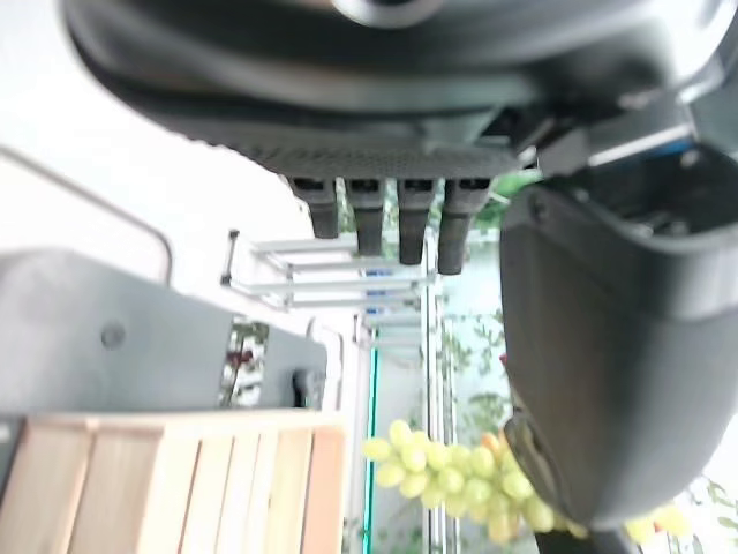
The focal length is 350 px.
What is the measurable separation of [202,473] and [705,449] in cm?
50.1

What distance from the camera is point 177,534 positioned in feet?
1.262

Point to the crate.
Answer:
[173, 479]

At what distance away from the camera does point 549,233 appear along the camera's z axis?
6.1 centimetres

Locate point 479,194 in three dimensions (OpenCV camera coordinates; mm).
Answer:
(28, -27, 103)

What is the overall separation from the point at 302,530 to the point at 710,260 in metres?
0.646

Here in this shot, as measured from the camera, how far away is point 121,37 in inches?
1.79

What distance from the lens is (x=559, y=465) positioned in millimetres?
77

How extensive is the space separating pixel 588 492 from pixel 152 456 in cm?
26.8

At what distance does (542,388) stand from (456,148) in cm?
5.2

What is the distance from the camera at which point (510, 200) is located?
71 mm

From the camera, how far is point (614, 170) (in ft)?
0.189

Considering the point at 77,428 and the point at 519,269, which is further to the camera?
the point at 77,428

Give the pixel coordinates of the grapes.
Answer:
[449,472]

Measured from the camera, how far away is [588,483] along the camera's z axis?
0.071 meters

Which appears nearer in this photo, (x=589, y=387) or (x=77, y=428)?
(x=589, y=387)

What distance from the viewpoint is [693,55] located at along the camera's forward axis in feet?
0.148

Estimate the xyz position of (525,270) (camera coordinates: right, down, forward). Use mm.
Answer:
(28, -3, 69)

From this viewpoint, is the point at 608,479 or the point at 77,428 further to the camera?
the point at 77,428
